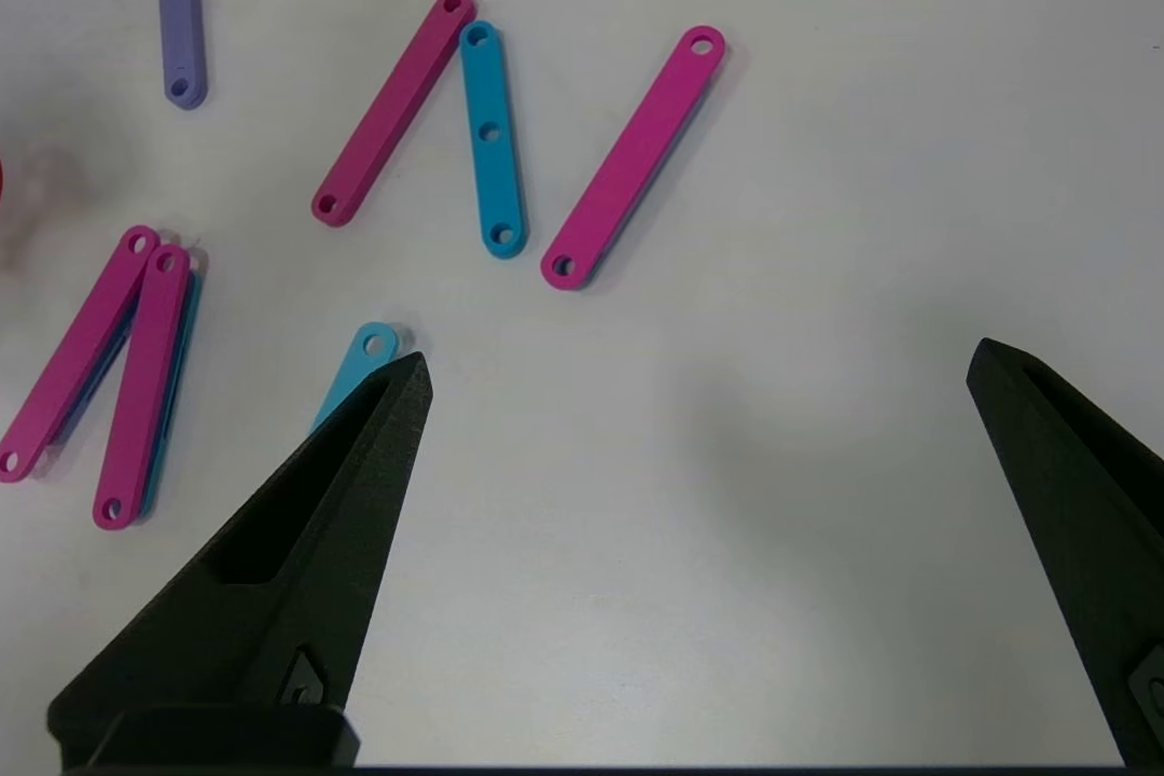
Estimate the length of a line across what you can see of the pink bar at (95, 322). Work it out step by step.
True size ≈ 12.9 cm
Endpoints: (2, 481), (151, 230)
Apparent size = √((151 - 2)² + (481 - 230)²) = 292 px
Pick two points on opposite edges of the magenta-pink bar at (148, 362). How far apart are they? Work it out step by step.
True size ≈ 12.8 cm
Endpoints: (112, 529), (174, 245)
Apparent size = √((174 - 112)² + (529 - 245)²) = 291 px
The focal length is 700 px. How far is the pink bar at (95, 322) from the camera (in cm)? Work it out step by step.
Depth = focal length × true size / apparent size = 700 × 12.9 / 292 = 30.9 cm
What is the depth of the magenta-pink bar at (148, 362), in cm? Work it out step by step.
Depth = focal length × true size / apparent size = 700 × 12.8 / 291 = 30.8 cm
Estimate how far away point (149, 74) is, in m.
0.360
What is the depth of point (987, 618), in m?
0.243
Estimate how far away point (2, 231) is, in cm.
35.3
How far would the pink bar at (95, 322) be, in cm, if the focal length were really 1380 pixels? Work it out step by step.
Depth = focal length × true size / apparent size = 1380 × 12.9 / 292 = 61.0 cm
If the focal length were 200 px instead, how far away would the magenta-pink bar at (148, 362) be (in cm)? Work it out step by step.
Depth = focal length × true size / apparent size = 200 × 12.8 / 291 = 8.8 cm
